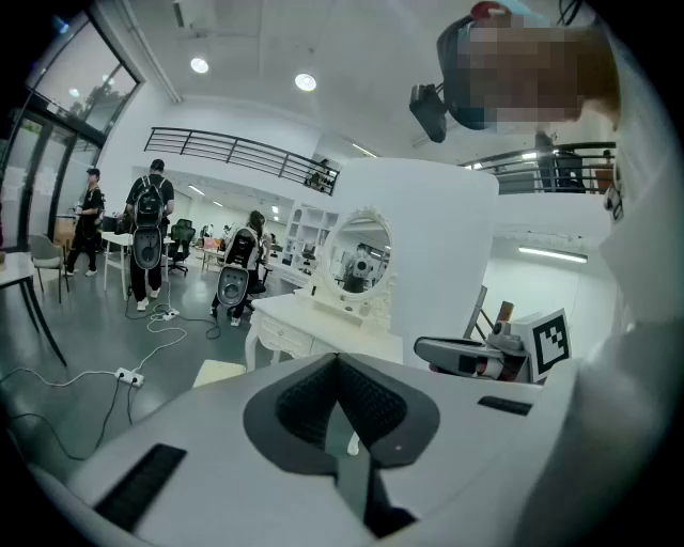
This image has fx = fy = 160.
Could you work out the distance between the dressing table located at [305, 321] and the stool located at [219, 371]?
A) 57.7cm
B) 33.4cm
A)
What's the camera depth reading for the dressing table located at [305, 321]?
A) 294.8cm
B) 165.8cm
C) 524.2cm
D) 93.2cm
D)
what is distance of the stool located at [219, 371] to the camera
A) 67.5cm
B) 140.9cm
A)
